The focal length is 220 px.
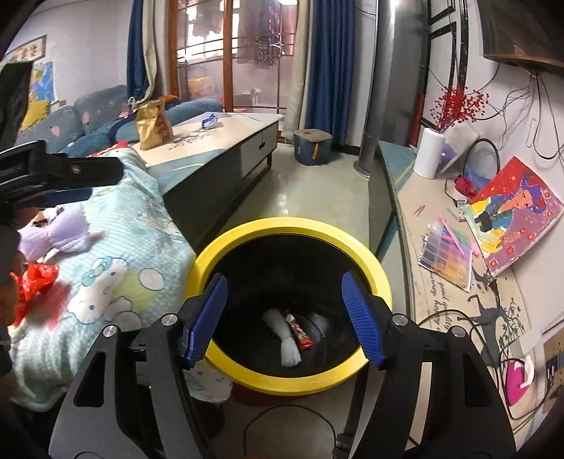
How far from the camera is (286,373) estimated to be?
344 mm

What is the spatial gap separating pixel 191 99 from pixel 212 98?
0.32m

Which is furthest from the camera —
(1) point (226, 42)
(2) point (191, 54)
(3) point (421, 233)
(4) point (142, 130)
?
(2) point (191, 54)

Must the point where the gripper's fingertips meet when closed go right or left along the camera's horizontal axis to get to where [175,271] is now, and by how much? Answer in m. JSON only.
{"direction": "left", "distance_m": 0.127}

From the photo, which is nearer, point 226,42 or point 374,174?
point 374,174

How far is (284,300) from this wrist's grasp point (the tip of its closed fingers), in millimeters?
345

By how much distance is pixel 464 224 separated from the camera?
19.50 inches

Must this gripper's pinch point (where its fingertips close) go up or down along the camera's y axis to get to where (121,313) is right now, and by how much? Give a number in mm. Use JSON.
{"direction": "down", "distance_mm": 50}

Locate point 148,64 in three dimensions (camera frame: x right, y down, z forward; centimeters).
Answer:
(-158.0, -190.4, 166.9)

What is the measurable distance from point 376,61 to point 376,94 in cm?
27.3

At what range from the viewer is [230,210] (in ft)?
3.81

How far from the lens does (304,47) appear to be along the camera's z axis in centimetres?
136.9

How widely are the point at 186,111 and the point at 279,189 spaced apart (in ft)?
3.84

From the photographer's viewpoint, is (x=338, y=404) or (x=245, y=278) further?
(x=338, y=404)

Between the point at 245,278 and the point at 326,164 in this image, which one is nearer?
the point at 245,278

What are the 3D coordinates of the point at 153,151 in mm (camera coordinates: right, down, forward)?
(-637, -366, 903)

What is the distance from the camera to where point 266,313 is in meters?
0.44

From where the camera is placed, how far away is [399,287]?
0.43 metres

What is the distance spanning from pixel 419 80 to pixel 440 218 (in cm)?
136.4

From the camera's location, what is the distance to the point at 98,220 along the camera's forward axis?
0.26 metres

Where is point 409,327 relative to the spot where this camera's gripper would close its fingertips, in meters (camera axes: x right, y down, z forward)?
(0.047, 0.002, -0.064)

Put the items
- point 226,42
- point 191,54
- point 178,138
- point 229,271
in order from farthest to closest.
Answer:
1. point 191,54
2. point 226,42
3. point 178,138
4. point 229,271

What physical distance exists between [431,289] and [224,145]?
93.2 centimetres

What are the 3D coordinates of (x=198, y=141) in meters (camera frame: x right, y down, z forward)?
(-0.415, -0.415, 0.969)

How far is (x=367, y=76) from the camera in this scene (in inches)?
57.75

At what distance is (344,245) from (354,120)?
1840mm

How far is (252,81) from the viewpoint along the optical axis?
78.68 inches
